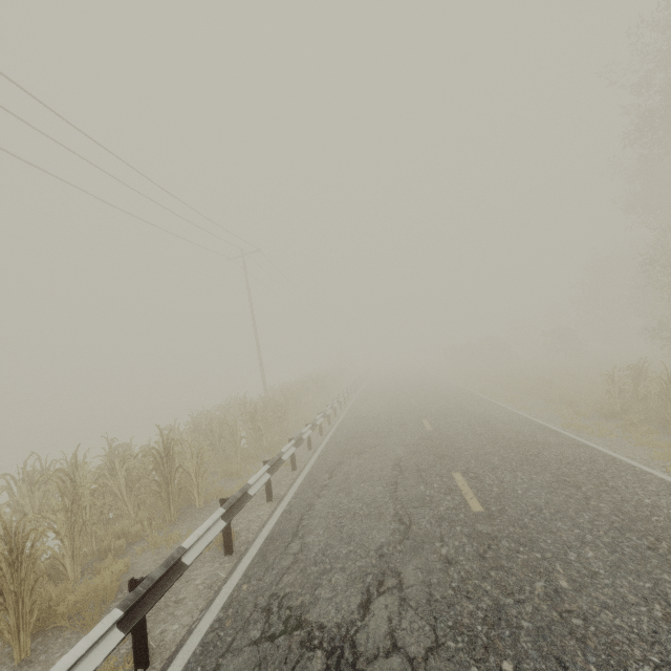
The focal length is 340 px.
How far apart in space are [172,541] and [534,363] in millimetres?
33218

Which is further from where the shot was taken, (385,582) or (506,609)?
(385,582)

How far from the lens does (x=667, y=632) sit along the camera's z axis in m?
2.98

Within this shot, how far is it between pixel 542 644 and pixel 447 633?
0.82 m

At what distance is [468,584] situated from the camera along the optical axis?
3855 mm

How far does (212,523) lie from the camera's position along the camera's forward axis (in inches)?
184

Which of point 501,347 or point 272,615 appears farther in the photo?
point 501,347

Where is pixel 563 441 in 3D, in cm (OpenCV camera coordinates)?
(594, 277, 873)

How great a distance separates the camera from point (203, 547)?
443 cm

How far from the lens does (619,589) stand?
3.53m

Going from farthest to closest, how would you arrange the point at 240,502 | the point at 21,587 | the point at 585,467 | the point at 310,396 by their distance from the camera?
the point at 310,396
the point at 585,467
the point at 240,502
the point at 21,587

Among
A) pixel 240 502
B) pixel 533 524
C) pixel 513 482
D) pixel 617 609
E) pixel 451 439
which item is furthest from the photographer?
pixel 451 439

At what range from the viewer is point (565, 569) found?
3910mm

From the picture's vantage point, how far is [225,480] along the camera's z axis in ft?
30.8

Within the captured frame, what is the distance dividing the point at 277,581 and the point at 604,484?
5838 millimetres

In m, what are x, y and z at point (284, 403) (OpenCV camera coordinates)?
(-2.22, 2.95, 14.66)

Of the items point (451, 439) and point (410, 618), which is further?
point (451, 439)

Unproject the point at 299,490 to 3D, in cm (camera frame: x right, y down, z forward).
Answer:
(-82, 351, 761)

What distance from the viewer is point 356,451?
32.6ft

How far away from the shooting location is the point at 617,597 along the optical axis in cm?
344

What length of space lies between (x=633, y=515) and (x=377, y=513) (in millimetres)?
3791
